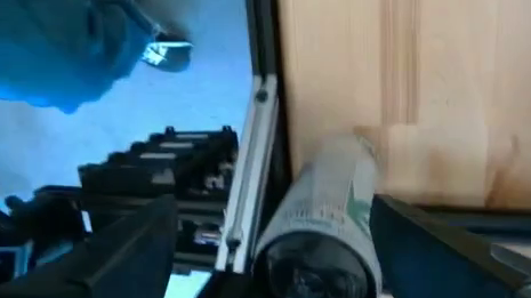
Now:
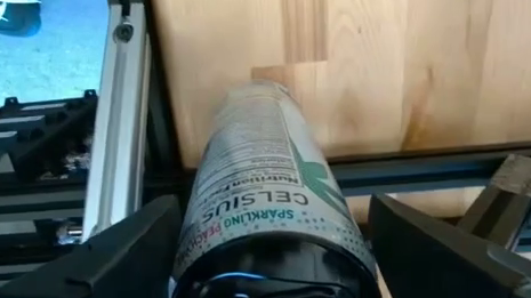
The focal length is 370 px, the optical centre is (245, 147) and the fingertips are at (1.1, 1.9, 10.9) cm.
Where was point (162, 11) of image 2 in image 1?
[289, 81]
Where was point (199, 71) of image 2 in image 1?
[312, 125]
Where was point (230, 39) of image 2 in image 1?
[337, 104]
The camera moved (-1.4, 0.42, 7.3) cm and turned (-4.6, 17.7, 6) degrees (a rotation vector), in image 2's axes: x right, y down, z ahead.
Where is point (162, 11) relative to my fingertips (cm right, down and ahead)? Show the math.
In image 1: (289, 81)
Lens distortion: small
Without the rotation = (289, 81) rotated by (4.6, -17.7, -6) degrees = (164, 50)
Parallax in y = 50 − 11 = 39 px
Pixels from centre = 50 − 147 = -97 px
Depth = (focal length × move down − pixels from centre × move ahead) / parallax = (370 × 0.42 − (-97) × 7.3) / 39 = (155.4 − (-708.1)) / 39 = 863.5 / 39 = 22.1 cm
Right of the camera = (x − centre x) × depth / focal length = (162 − 245) × 22.1 / 370 = -5.0 cm
Down from the camera = (y − centre y) × depth / focal length = (11 − 147) × 22.1 / 370 = -8.1 cm
Offset = (right, down, depth) − fingertips = (-5.0, -8.1, 22.1) − (1.1, 1.9, 10.9) = (-6.1, -10.0, 11.2) cm
Between the fingers? no
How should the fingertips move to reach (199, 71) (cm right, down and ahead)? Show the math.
In image 1: (312, 125)
Lens distortion: small
Without the rotation = (312, 125) rotated by (4.6, -17.7, -6) degrees = (193, 94)
Parallax in y = 94 − 71 = 23 px
Pixels from centre = 94 − 147 = -53 px
Depth = (focal length × move down − pixels from centre × move ahead) / parallax = (370 × 0.42 − (-53) × 7.3) / 23 = (155.4 − (-386.9)) / 23 = 542.3 / 23 = 23.6 cm
Right of the camera = (x − centre x) × depth / focal length = (199 − 245) × 23.6 / 370 = -2.9 cm
Down from the camera = (y − centre y) × depth / focal length = (71 − 147) × 23.6 / 370 = -4.8 cm
Offset = (right, down, depth) − fingertips = (-2.9, -4.8, 23.6) − (1.1, 1.9, 10.9) = (-4.0, -6.7, 12.7) cm
Between the fingers? no
